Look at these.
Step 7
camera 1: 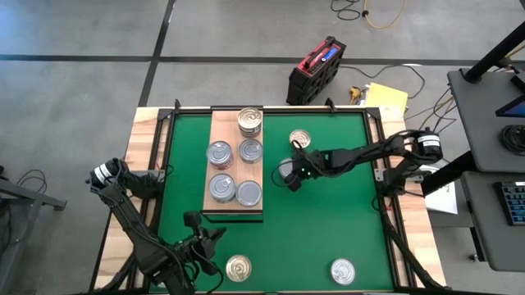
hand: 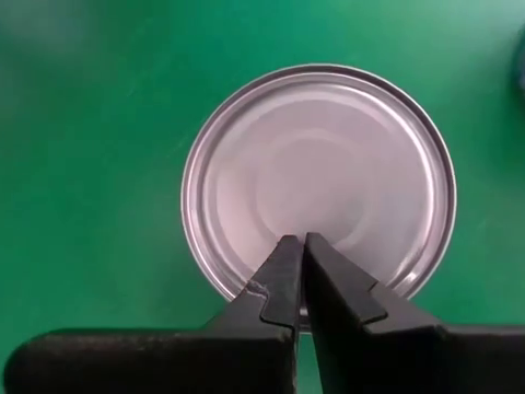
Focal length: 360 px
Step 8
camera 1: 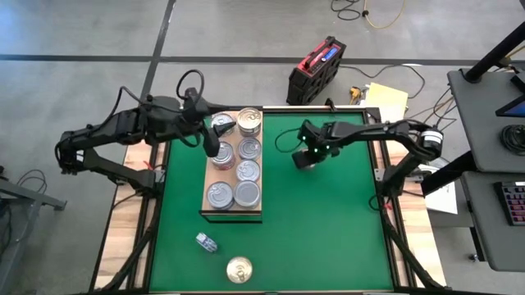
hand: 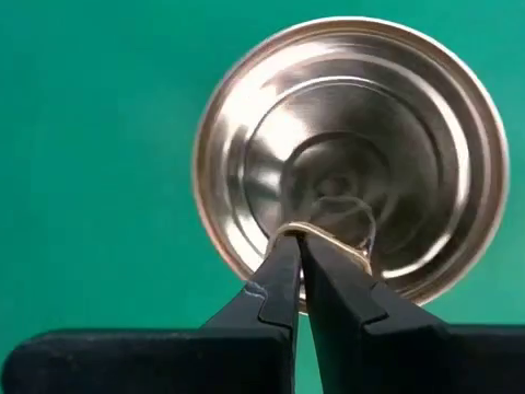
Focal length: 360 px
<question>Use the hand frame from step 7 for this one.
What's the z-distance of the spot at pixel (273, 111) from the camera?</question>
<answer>approx. 13.4cm</answer>
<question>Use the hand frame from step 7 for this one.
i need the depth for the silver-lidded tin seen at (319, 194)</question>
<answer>approx. 13.1cm</answer>
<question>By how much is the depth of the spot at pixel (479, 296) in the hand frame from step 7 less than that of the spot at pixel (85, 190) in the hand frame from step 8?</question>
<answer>5.4cm</answer>
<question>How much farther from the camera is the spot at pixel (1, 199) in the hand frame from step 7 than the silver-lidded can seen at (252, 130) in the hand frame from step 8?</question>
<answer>4.0cm</answer>
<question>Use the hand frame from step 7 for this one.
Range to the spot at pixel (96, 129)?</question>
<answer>approx. 16.5cm</answer>
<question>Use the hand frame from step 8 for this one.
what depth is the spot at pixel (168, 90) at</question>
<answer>approx. 15.5cm</answer>
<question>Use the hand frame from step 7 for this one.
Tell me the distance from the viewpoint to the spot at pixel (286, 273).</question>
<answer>approx. 7.9cm</answer>
